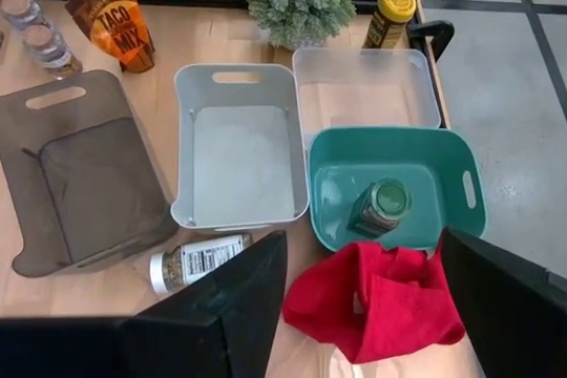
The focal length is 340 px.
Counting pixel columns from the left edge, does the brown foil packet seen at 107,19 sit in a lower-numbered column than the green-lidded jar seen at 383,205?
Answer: Yes
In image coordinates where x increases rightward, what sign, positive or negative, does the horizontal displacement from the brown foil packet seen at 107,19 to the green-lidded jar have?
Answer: Positive
